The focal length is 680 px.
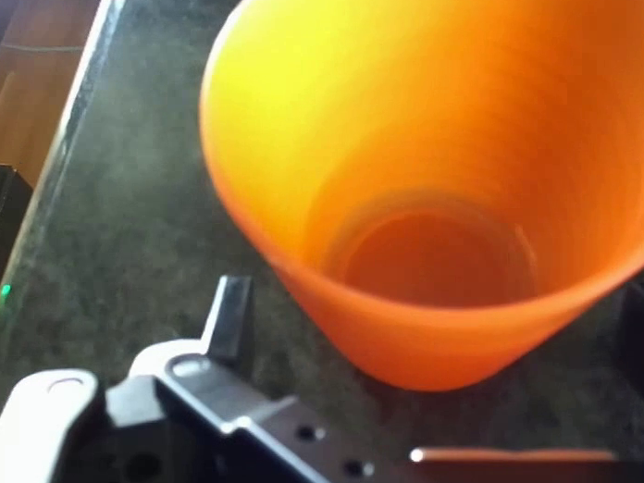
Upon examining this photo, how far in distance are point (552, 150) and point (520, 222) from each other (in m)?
0.03

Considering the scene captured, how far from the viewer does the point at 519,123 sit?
0.501 ft

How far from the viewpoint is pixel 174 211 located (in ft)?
0.65

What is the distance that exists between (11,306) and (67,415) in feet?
0.33

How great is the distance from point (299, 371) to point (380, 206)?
4.9 centimetres

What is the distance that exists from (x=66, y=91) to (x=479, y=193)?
1323 mm

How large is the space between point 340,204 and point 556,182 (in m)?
0.05

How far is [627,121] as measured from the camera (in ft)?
0.39

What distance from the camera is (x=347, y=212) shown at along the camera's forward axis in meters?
0.18

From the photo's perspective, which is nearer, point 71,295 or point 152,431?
point 152,431

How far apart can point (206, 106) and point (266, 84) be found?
0.071 ft

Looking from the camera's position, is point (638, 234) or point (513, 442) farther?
point (513, 442)

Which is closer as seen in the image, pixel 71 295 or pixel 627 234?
pixel 627 234

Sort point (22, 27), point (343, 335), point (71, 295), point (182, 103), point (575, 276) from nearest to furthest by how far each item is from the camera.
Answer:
point (343, 335) < point (575, 276) < point (71, 295) < point (182, 103) < point (22, 27)

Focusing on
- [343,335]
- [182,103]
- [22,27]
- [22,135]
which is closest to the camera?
[343,335]

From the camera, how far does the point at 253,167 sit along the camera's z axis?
121mm

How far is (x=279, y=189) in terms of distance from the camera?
5.43 inches

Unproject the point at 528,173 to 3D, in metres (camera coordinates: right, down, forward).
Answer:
(0.049, -0.016, 0.162)

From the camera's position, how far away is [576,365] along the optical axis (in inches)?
6.64

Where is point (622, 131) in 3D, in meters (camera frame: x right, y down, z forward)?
(0.053, -0.020, 0.122)

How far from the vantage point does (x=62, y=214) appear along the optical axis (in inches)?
7.89

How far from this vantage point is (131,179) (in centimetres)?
20.3

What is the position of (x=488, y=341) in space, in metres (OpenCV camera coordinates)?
(0.024, 0.014, 0.098)
